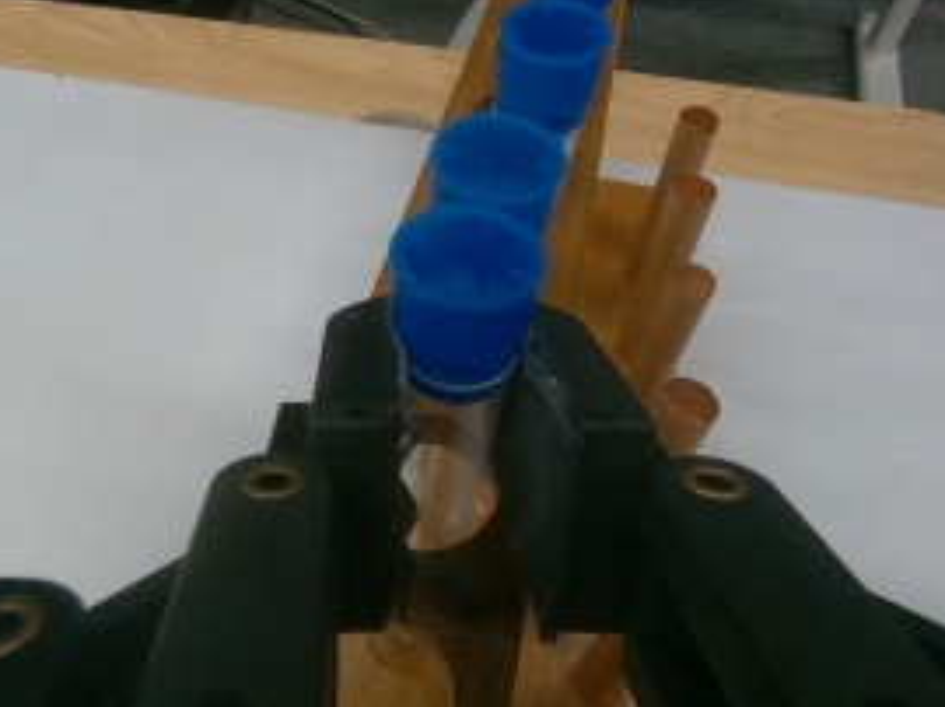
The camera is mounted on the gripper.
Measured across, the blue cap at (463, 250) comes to 1.4 cm.
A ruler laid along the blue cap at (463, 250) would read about 2.1 cm.
